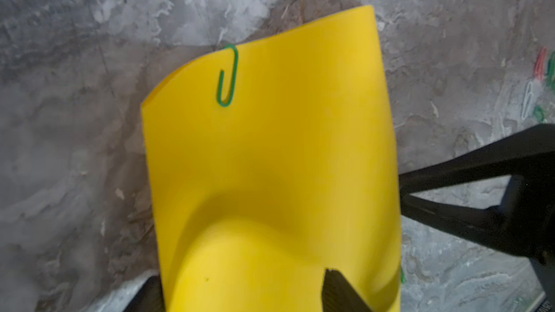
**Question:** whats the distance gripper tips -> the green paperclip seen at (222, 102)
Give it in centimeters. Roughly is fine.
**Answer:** About 6 cm from the green paperclip seen at (222, 102).

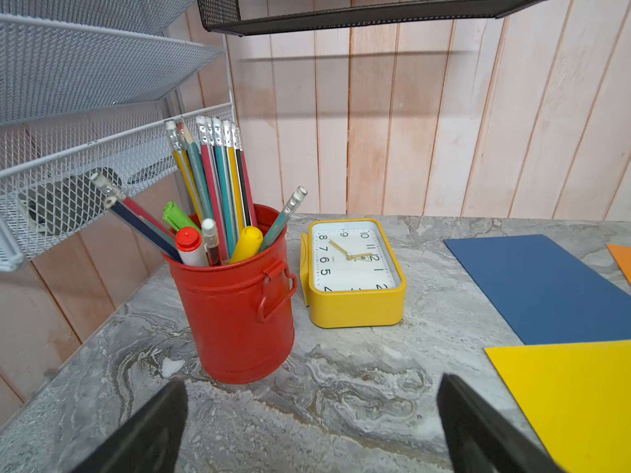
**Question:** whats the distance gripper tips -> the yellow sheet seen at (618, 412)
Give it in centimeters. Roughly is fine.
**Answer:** About 26 cm from the yellow sheet seen at (618, 412).

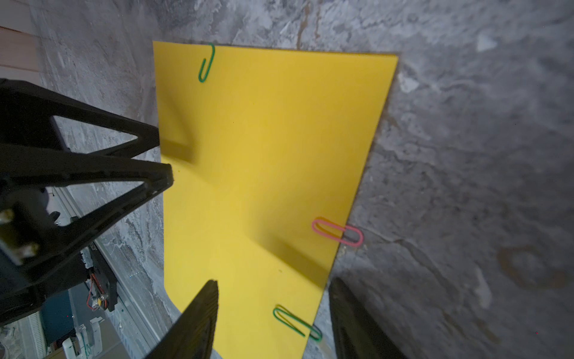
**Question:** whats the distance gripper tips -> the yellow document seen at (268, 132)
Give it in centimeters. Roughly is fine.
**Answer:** About 7 cm from the yellow document seen at (268, 132).

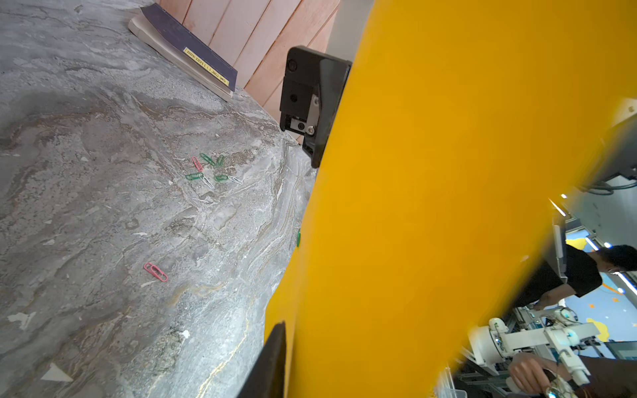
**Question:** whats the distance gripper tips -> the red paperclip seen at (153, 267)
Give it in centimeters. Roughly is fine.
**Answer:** About 23 cm from the red paperclip seen at (153, 267).

